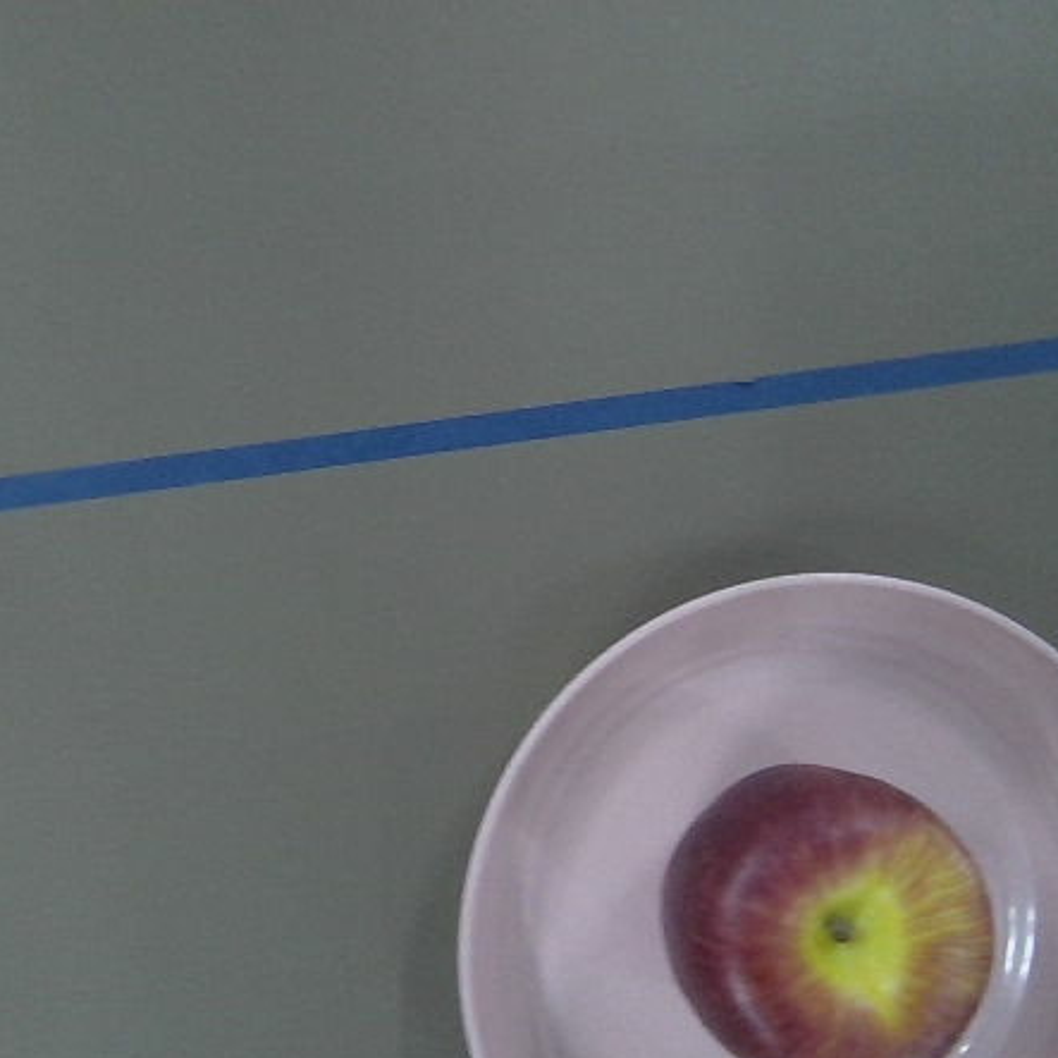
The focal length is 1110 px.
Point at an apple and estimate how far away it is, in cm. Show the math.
Pixel: (825, 901)
Edge pixels: (727, 1048), (927, 811)
Apparent size = sqrt((927 - 727)^2 + (1048 - 811)^2) = 310 px
Physical size ≈ 7.5 cm
Distance from the camera = focal length * physical size / apparent size = 1110 * 7.5 / 310 = 26.9 cm
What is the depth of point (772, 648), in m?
0.320
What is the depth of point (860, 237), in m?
0.340
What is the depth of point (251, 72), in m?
0.343
